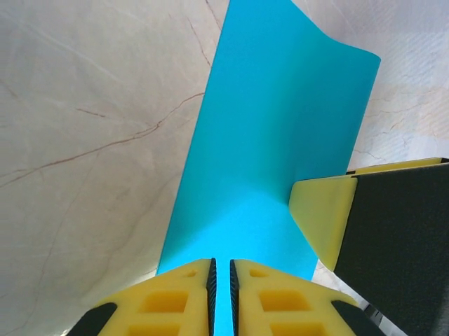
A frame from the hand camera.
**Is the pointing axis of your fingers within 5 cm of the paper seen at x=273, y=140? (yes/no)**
yes

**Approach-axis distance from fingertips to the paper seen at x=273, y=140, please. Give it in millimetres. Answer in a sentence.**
Ignoring sideways offset, the paper seen at x=273, y=140 is ahead of the fingertips along the approach axis by 44 mm.

